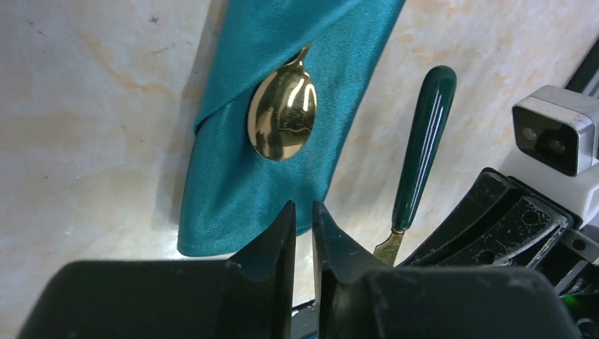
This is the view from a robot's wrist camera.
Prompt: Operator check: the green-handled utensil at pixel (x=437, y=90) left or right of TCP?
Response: right

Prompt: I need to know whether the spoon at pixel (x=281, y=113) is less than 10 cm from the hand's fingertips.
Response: yes

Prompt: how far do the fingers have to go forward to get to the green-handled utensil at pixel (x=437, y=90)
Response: roughly 2.7 cm

